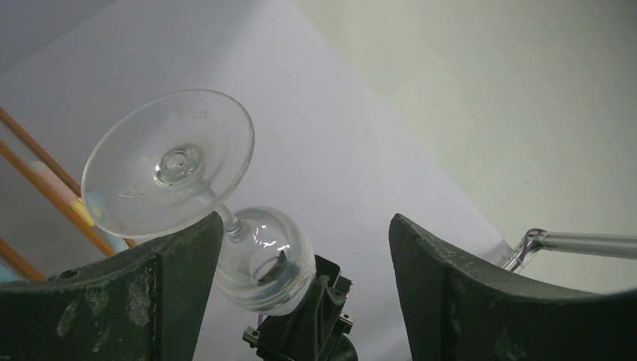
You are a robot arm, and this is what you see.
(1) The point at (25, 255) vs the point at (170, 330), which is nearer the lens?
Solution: The point at (170, 330).
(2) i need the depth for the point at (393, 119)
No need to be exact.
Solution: 764 mm.
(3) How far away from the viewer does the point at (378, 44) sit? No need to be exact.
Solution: 881 mm.
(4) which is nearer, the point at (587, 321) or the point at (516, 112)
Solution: The point at (587, 321).
